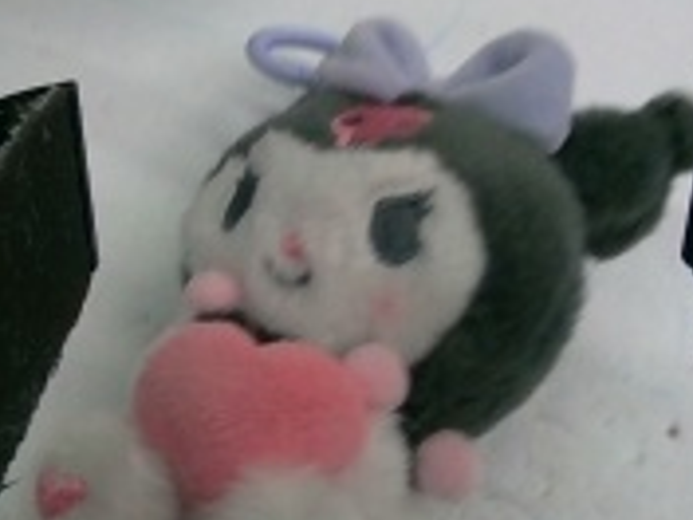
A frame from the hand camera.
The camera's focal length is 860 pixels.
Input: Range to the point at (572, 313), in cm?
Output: 14.0 centimetres.
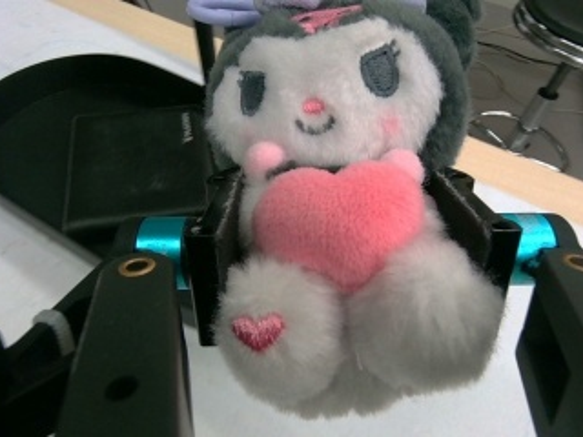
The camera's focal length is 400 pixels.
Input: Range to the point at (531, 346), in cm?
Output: 7.7 centimetres.
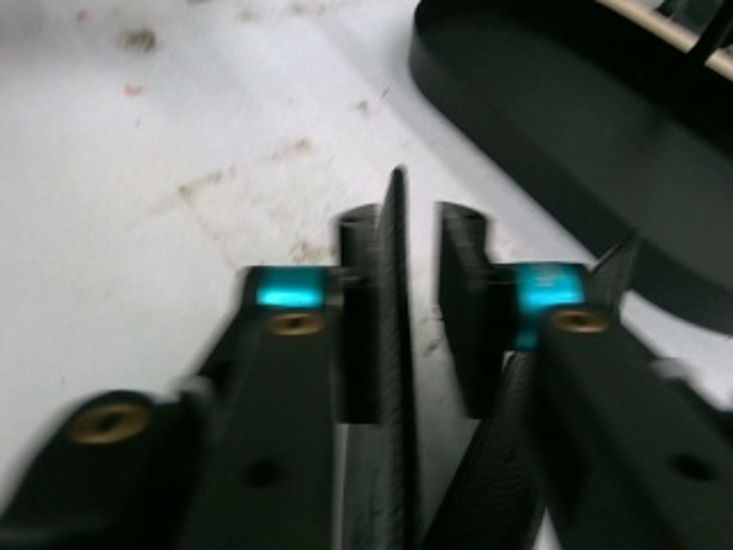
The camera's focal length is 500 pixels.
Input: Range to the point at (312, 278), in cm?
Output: 9.4 centimetres.
